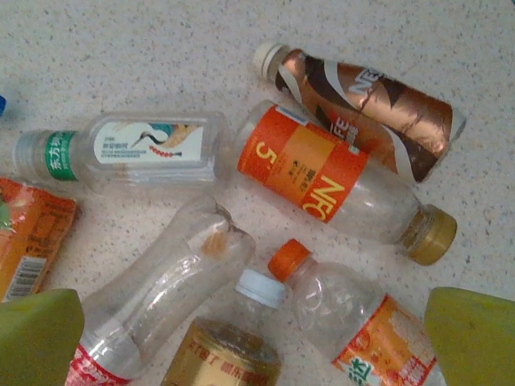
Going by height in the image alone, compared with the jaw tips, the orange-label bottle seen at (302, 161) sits higher.
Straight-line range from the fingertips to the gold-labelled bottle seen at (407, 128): 7.2 inches.
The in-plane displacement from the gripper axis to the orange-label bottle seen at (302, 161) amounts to 1.3 inches right and 0.8 inches down.
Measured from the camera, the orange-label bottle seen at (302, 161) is 9.0 inches away.
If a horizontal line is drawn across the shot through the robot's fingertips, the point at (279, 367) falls below it.
